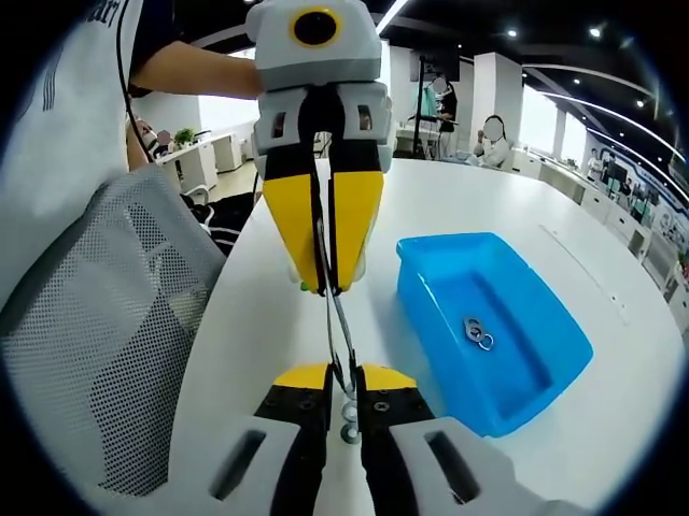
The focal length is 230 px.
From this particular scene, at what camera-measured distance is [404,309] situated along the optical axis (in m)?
0.20

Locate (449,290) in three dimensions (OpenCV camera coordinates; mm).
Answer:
(104, 28, 212)

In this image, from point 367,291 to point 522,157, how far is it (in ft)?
11.58

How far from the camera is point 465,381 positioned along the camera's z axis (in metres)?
0.10

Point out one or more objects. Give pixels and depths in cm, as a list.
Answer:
- small washer (351,433): 11.4 cm
- tweezers (331,290): 8.6 cm

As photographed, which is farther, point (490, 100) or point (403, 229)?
point (490, 100)

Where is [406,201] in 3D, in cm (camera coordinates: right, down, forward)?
(10.8, -11.1, 38.9)

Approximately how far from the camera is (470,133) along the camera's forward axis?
328.6 cm

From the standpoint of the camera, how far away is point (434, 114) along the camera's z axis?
4.667ft

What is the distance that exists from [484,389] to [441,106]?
2.03 meters

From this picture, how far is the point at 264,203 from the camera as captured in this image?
0.39 m

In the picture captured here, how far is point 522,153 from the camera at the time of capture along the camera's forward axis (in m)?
2.21

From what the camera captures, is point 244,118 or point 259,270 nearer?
point 259,270

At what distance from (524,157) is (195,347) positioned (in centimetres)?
365.0

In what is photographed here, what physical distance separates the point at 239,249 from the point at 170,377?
0.593 ft

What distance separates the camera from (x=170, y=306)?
0.18m

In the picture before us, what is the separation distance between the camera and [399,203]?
0.38m

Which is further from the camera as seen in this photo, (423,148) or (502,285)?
(423,148)
